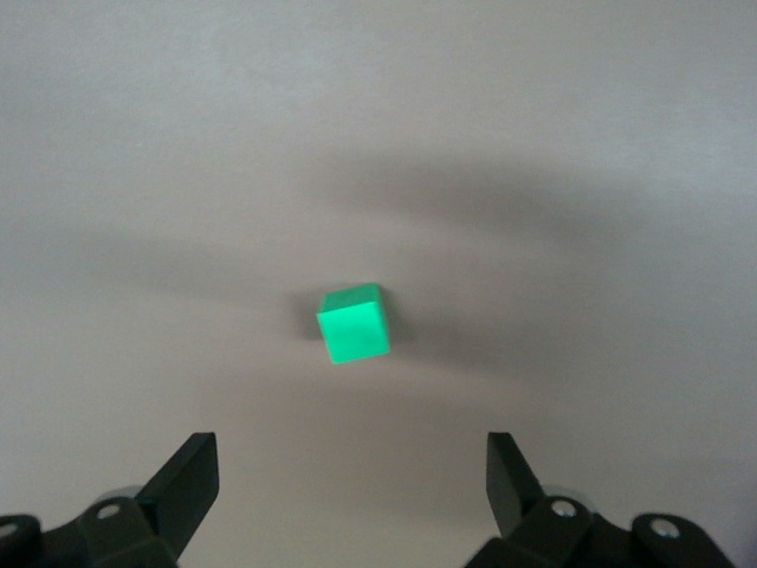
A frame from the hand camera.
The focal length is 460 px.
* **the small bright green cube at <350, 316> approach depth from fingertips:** 92 mm
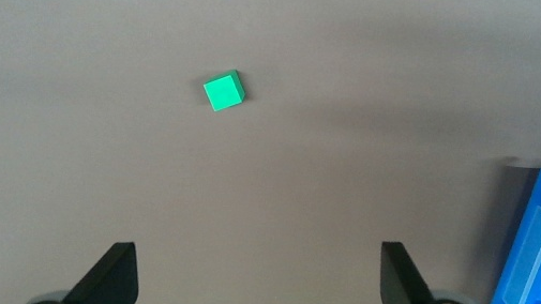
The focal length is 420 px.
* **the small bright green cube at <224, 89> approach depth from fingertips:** 316 mm
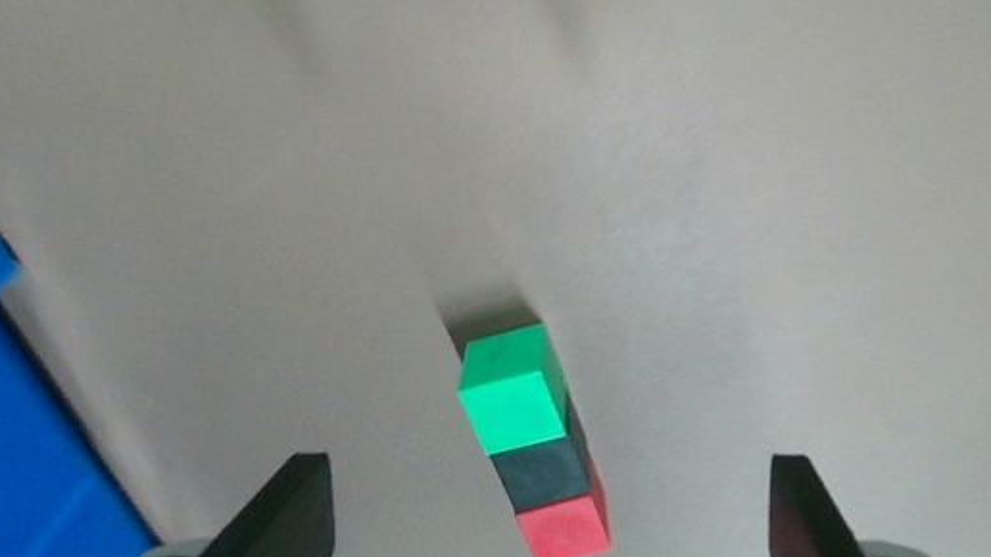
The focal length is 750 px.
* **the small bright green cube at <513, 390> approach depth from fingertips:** 103 mm
